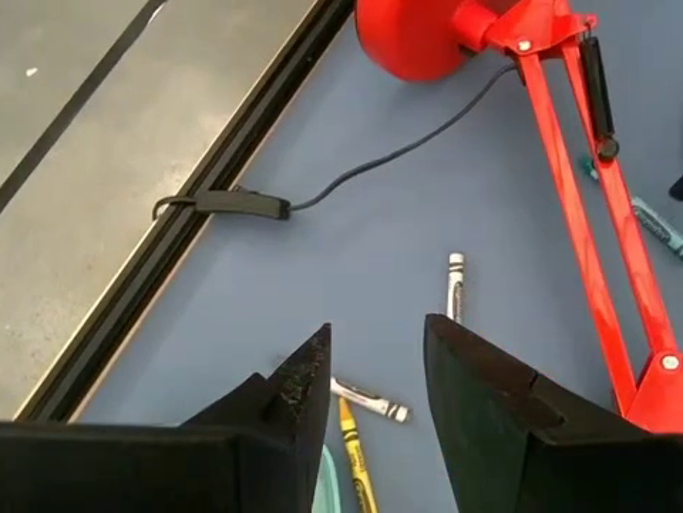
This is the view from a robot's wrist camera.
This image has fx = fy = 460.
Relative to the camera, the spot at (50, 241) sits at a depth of one hundred thirty-four centimetres.
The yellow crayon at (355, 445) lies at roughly twenty-six centimetres from the camera.
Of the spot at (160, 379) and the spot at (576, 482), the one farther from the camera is the spot at (160, 379).
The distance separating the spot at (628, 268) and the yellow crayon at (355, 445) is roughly seventeen centimetres.
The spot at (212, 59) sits one hundred forty-nine centimetres from the camera.
